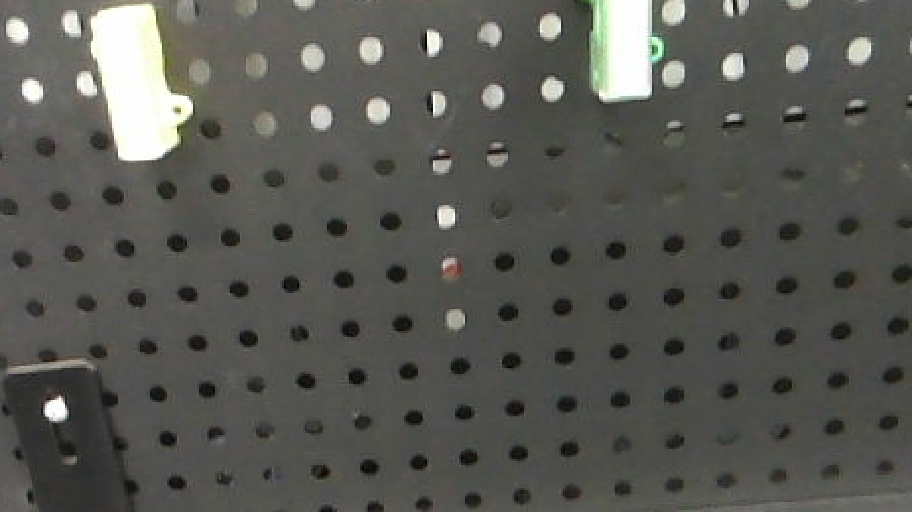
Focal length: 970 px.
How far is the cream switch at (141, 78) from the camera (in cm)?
24.4
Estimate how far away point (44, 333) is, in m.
0.303
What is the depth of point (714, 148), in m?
0.274
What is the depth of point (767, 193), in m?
0.278
